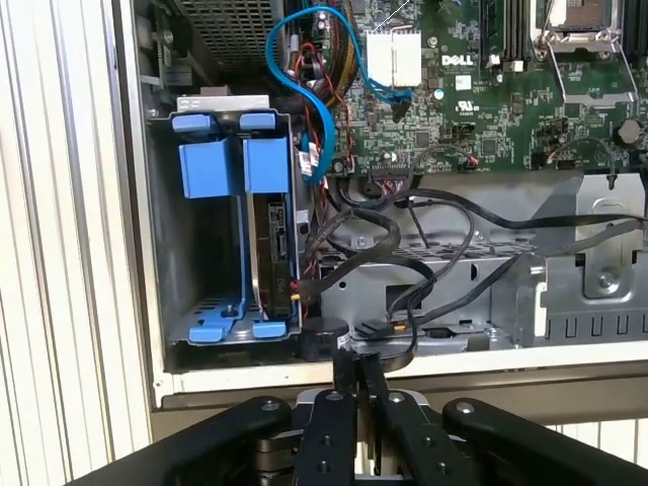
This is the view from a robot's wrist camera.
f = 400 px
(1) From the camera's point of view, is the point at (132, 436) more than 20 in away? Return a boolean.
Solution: False
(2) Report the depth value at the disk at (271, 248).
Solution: The depth is 8.1 in.
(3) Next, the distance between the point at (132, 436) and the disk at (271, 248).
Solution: Close to 10.7 in.
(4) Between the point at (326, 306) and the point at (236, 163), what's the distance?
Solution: Best guess: 4.3 in.
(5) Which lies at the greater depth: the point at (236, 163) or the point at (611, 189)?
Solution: I think the point at (611, 189).
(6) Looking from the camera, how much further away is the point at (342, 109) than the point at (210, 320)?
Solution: The point at (342, 109) is 4.1 in farther back.
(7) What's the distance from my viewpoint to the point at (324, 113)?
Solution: It's roughly 8.9 in from the lens.
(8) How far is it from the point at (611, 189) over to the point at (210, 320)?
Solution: approx 10.7 in
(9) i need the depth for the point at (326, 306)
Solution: 10.4 in, roughly.
